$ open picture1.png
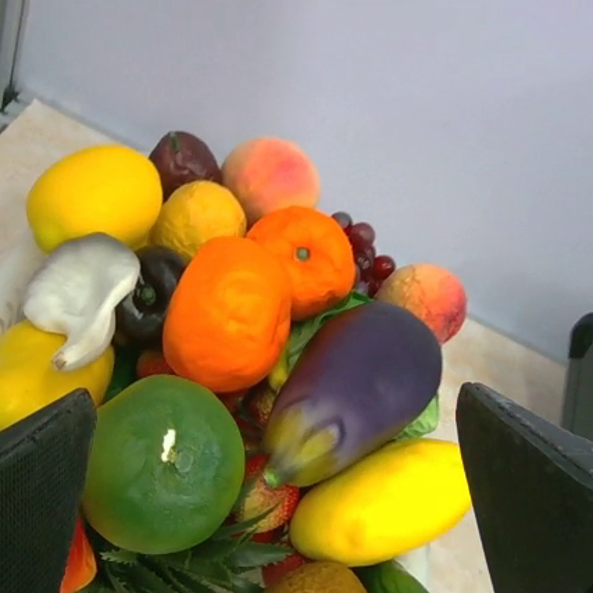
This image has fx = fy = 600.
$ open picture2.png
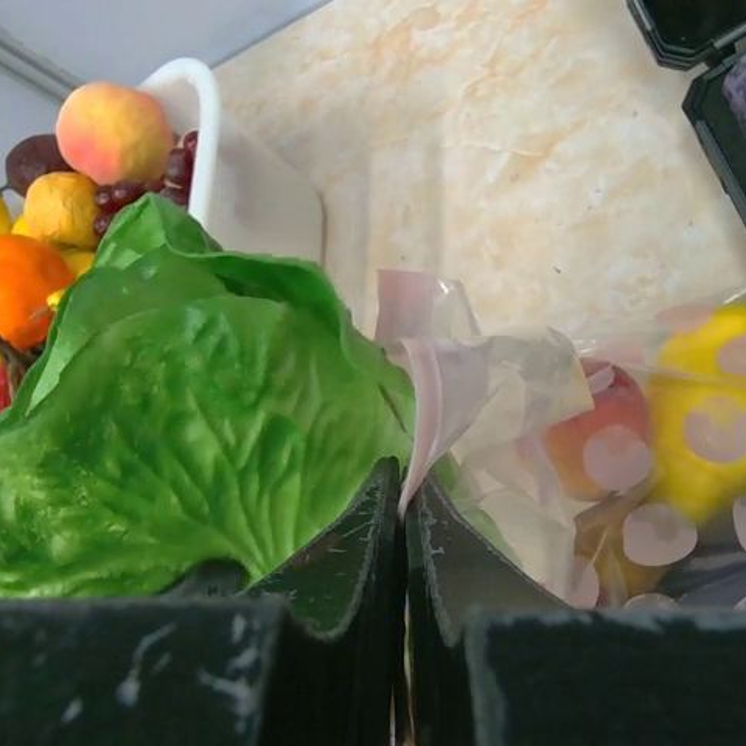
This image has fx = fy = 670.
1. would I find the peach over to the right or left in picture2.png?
left
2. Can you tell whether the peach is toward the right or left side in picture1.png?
right
